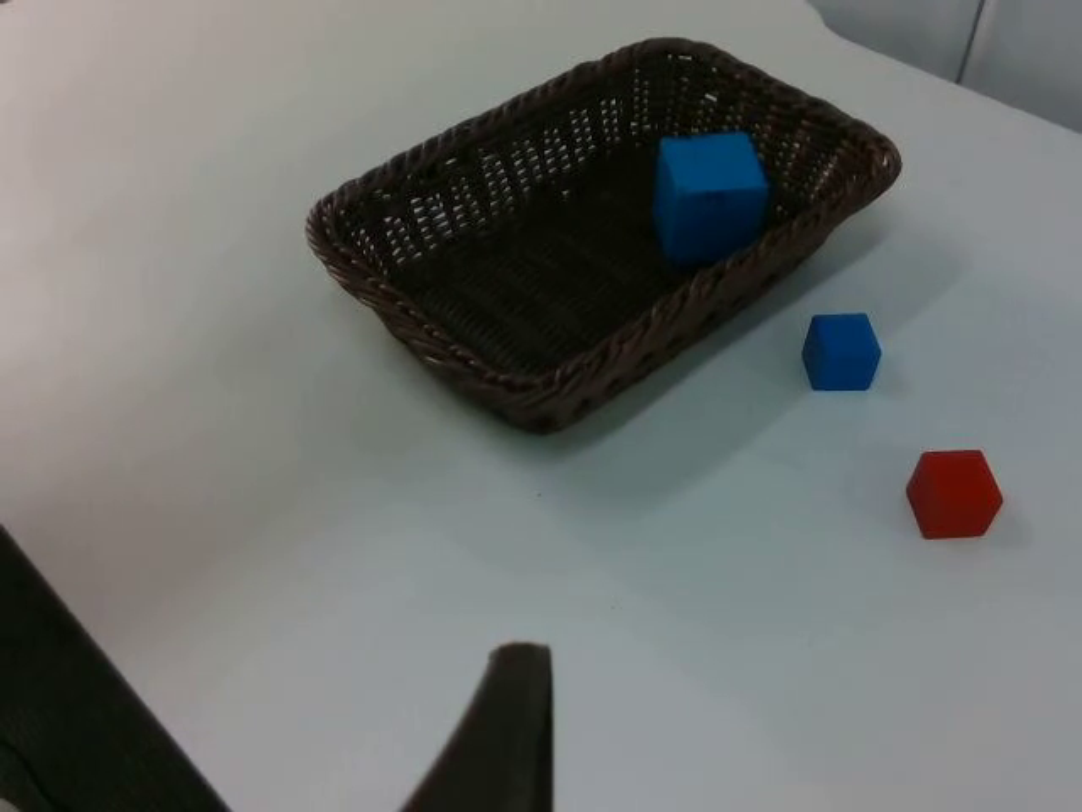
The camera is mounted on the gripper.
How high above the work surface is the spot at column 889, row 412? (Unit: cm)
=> 0.0
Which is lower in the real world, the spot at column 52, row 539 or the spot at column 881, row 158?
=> spot at column 52, row 539
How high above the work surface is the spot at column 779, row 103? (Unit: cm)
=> 6.4
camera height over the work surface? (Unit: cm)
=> 39.0
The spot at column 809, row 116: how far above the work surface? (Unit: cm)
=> 6.5
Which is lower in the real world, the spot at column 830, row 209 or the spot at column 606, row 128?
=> spot at column 606, row 128
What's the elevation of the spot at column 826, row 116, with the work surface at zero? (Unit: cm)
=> 6.8
